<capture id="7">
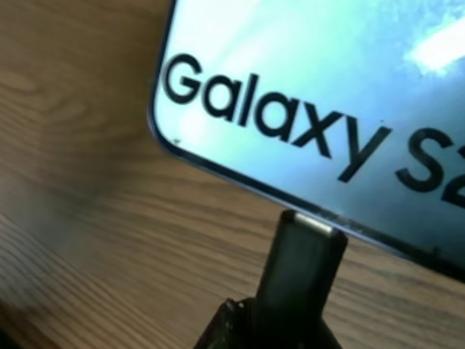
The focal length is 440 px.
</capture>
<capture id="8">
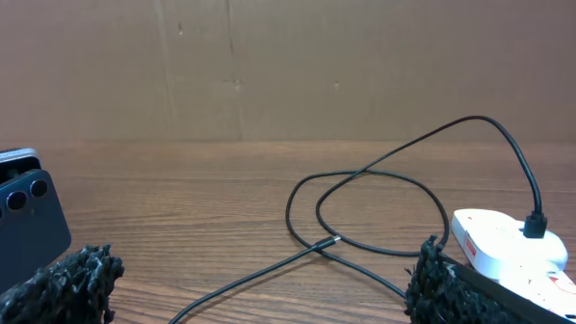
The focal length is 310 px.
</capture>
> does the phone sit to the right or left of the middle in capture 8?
left
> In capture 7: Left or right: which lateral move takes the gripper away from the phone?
left
